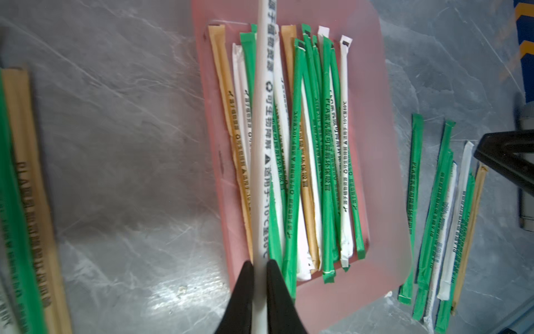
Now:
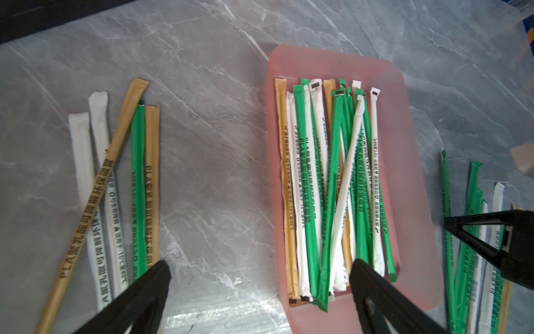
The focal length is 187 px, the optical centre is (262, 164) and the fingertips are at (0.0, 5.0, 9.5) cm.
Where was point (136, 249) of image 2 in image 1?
[18, 281]
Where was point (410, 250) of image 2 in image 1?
[380, 223]
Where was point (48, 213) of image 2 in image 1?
out of view
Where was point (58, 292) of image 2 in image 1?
out of view
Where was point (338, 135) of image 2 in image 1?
[301, 100]
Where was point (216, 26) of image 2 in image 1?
out of view
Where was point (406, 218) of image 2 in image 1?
[376, 191]
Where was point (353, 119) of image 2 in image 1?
[320, 78]
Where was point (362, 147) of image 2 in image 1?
[329, 114]
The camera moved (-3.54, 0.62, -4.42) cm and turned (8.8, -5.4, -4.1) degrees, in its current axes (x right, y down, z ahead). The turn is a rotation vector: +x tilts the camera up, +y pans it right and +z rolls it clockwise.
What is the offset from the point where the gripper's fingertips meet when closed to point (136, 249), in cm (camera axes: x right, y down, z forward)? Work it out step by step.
In image 1: (18, 281)
Lens distortion: small
Without the rotation = (18, 281) rotated by (-8.8, 5.4, 4.1) degrees = (32, 290)
Parallax in x = 32 − 136 = -104 px
Pixels from centre = 32 − 262 = -230 px
Depth = (focal length × move right − pixels from centre × move ahead) ÷ parallax = (187 × (-3.54) − (-230) × (-4.42)) ÷ (-104) = (-661.98 − 1016.6) ÷ (-104) = -1678.58 ÷ (-104) = 16.1 cm
Right of the camera ≈ -10.8 cm
Down from the camera ≈ 6.9 cm
Offset = (right, down, depth) − fingertips = (-10.8, 6.9, 16.1) − (0.0, 5.0, 9.5) = (-10.8, 1.9, 6.6) cm
Between the fingers? no
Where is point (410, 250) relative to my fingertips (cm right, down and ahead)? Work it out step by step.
In image 1: (380, 223)
Lens distortion: small, but non-square pixels can throw off triangulation
Depth by eye ≈ 23.2 cm
Right of the camera ≈ 18.4 cm
Down from the camera ≈ 10.0 cm
Offset = (right, down, depth) − fingertips = (18.4, 10.0, 23.2) − (0.0, 5.0, 9.5) = (18.4, 5.0, 13.7) cm
Between the fingers? no
